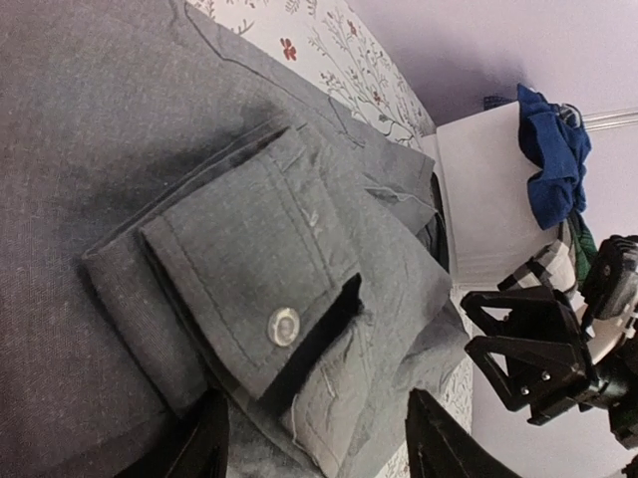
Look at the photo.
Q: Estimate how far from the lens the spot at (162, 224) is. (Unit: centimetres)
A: around 7.3cm
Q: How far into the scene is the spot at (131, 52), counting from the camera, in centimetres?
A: around 8.2cm
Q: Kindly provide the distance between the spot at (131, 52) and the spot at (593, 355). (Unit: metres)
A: around 0.316m
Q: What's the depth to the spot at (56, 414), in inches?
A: around 2.1in
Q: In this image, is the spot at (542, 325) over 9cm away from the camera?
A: yes
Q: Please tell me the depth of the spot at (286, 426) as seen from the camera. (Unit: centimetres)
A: around 10.8cm
